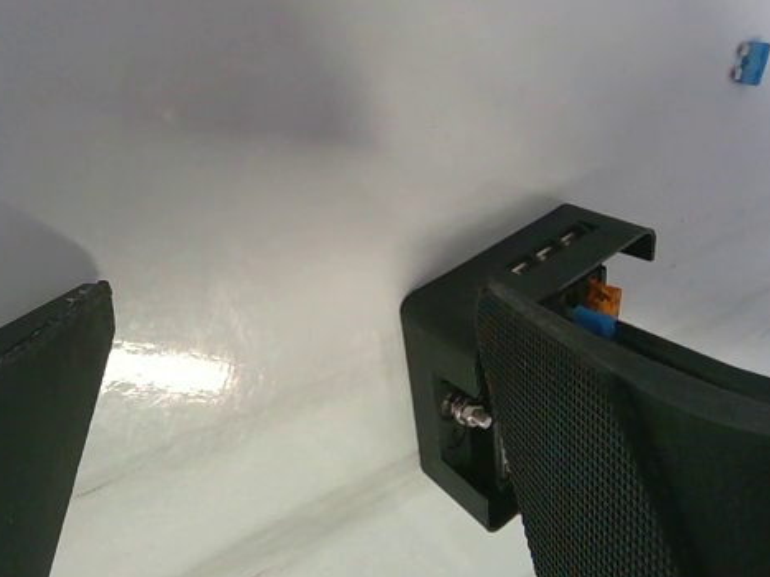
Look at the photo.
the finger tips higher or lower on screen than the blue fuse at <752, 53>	lower
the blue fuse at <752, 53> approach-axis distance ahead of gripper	149 millimetres
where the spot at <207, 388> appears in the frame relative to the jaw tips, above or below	below
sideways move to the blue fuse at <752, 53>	206 millimetres right
